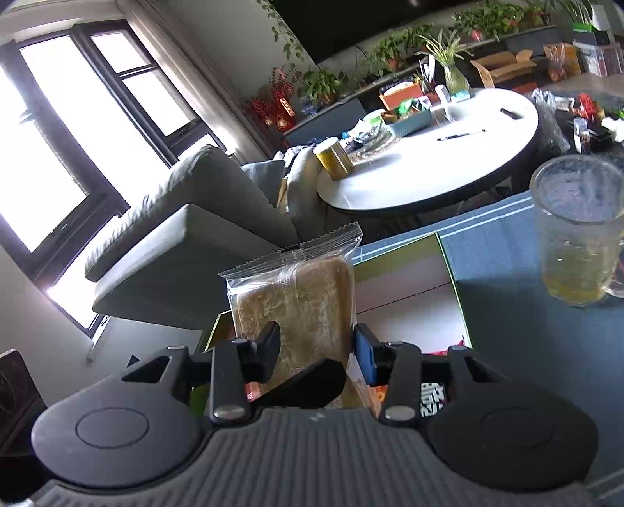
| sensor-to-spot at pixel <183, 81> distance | 1.73 m. |
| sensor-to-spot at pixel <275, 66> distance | 1.95 m. |
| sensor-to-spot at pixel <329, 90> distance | 1.90 m. |
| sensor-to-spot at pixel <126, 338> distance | 0.99 m. |
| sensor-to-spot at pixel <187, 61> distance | 1.72 m. |
